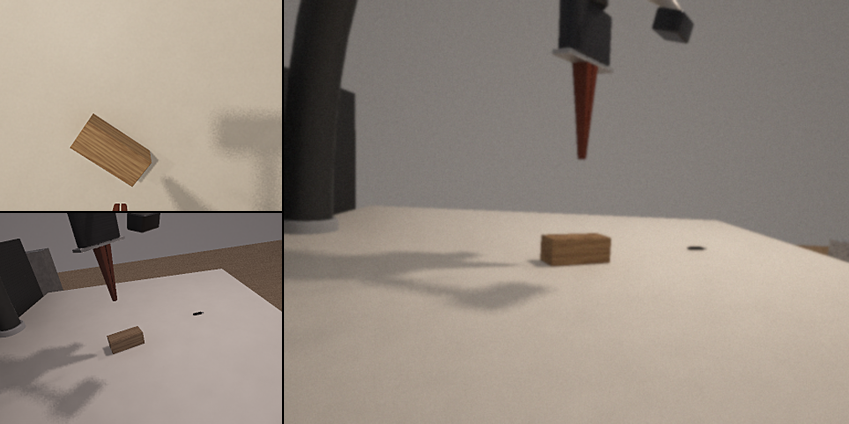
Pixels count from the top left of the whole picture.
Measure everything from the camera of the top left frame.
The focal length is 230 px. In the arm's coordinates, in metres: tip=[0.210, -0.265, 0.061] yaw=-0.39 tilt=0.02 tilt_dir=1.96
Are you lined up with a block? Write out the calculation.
Block: at (112, 150)
Spot straight below the gripper: (125, 147)
Error right in the image ≈ -0.016 m
Error up in the image ≈ -0.004 m
Image right, in the arm's axes = (cos(yaw), sin(yaw)) = (cos(-0.39), sin(-0.39)) = (0.925, -0.380)
Image up, in the arm's axes = (-sin(yaw), cos(yaw)) = (0.380, 0.925)
Move = error right × image right + error up × image up = -0.016 × (0.925, -0.380) + (-0.004) × (0.380, 0.925) = (-0.016, 0.002) m
New position = tip + move = (0.210, -0.265) + (-0.016, 0.002) = (0.194, -0.263) m
Length of the move = √((-0.016)² + 0.002²) = 0.016 m
Lined up (within 0.02 m)? 0.016 < 0.02, so yes
